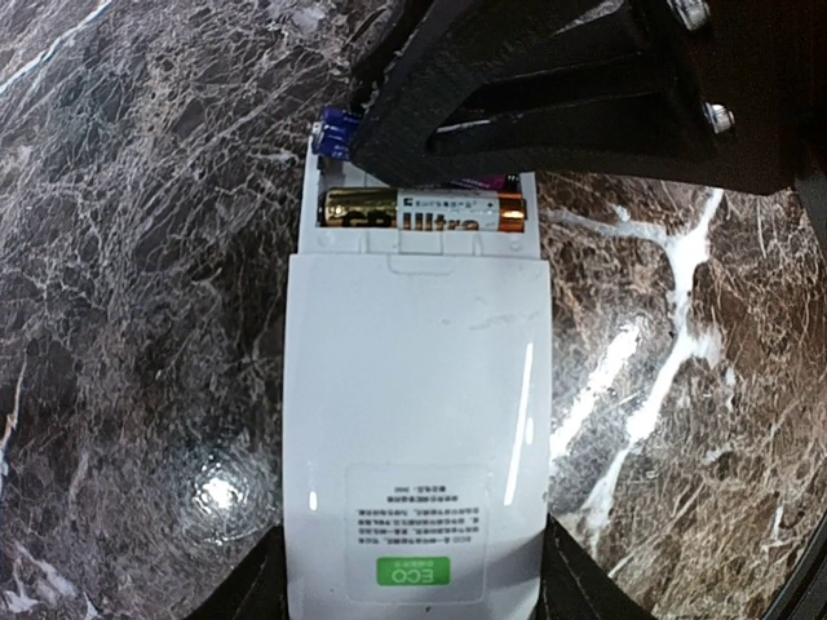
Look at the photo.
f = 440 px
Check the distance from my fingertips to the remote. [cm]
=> 4
